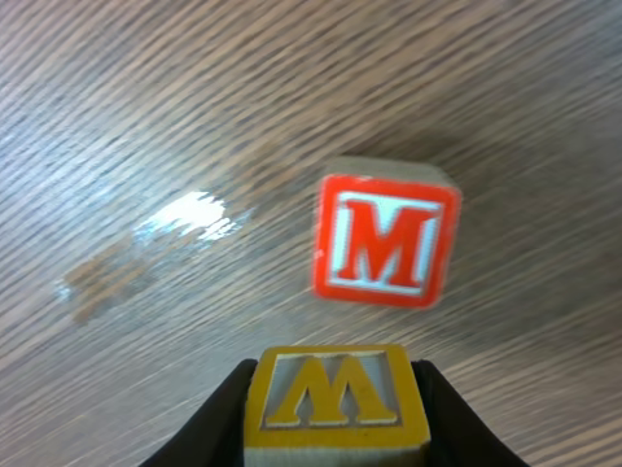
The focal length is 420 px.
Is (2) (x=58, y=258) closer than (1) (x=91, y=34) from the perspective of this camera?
No

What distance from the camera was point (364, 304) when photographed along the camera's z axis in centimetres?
13.3

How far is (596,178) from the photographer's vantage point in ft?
0.366

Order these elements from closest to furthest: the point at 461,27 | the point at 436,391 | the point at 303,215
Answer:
1. the point at 436,391
2. the point at 461,27
3. the point at 303,215

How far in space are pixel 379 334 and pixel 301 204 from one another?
0.049 m

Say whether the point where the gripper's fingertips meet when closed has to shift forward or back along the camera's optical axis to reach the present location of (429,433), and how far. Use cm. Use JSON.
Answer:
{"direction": "back", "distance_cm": 2.8}

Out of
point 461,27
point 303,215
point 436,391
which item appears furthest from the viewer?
point 303,215

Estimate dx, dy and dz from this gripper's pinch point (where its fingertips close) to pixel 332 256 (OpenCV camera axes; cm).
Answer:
(0.0, -2.9, 0.4)

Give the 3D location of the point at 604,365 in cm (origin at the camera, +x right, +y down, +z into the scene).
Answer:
(9.5, 4.3, 12.9)

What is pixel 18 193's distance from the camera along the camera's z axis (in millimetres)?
135

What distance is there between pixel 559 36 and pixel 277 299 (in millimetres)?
107

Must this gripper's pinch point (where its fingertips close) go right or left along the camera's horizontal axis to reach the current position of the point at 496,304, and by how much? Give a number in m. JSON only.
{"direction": "right", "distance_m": 0.053}

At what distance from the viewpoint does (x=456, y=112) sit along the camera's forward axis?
111mm

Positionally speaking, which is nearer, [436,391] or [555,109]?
[436,391]

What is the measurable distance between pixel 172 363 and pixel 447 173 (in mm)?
112

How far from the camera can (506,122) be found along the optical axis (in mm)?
110

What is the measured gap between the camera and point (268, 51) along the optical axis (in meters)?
0.113

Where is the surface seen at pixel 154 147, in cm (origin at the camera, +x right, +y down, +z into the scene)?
(-4.5, -2.5, 12.5)

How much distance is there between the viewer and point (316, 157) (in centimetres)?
12.0

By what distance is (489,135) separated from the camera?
0.112 m

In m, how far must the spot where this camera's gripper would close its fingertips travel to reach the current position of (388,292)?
0.025

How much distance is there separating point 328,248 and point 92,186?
0.080m

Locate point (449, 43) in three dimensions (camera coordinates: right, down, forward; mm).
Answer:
(36, -49, 106)

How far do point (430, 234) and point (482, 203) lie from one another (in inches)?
1.34

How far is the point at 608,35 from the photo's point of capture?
0.101 metres

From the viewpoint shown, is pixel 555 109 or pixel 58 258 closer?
pixel 555 109
